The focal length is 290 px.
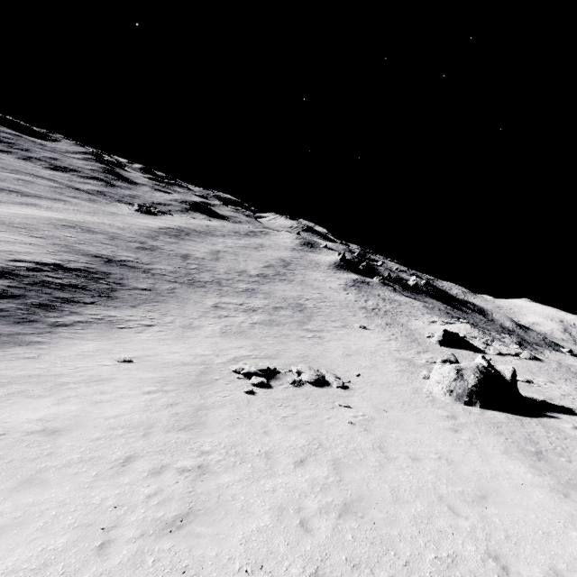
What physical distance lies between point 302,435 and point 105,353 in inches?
518

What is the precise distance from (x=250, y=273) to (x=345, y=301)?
2010 centimetres

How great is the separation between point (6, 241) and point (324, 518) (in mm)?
39917

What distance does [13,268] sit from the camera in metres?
24.6

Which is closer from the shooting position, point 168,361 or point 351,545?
point 351,545

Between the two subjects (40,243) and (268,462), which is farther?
(40,243)

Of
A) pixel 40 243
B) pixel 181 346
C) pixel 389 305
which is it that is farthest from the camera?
pixel 389 305

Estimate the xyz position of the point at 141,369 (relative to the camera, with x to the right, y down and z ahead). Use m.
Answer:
(-8.03, 4.42, 15.81)

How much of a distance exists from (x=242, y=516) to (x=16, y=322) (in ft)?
64.2

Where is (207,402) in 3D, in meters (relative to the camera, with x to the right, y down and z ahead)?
(-3.61, 5.10, 12.89)

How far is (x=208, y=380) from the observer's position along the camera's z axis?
15.6 m

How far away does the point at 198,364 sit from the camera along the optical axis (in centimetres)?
1783

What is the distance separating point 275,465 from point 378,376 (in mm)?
13099

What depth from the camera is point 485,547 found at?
6.68m

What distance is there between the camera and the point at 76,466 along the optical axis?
8016 mm

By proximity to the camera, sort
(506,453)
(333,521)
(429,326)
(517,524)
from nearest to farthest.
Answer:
(333,521), (517,524), (506,453), (429,326)

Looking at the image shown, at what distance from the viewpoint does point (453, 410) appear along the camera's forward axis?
15.3 meters

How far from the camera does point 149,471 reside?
318 inches

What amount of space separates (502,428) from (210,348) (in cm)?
1789

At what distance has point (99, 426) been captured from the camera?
10055 millimetres

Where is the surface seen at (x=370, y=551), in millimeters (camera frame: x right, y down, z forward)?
(1792, 5708, 6266)

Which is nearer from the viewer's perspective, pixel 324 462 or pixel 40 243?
pixel 324 462

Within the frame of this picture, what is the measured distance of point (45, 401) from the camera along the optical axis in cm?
1123
